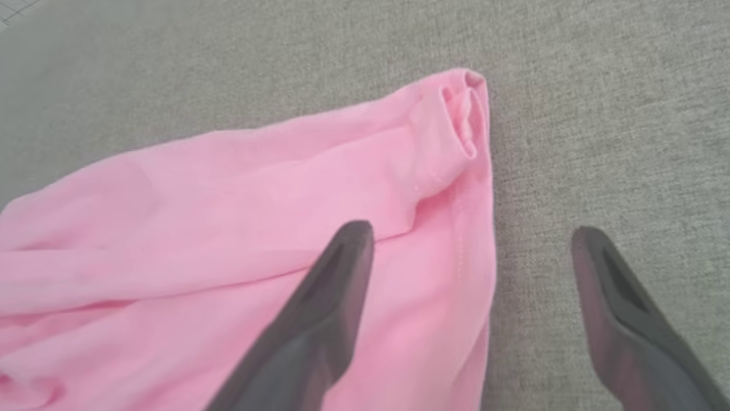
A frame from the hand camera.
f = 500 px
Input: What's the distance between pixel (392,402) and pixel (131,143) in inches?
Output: 8.0 in
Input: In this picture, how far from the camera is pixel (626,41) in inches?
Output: 5.7 in
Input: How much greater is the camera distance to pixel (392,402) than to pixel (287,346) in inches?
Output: 2.6 in
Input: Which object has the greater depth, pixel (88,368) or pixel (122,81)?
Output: Pixel (122,81)
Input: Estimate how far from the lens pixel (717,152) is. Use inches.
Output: 4.8 in
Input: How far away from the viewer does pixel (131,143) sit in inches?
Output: 10.9 in
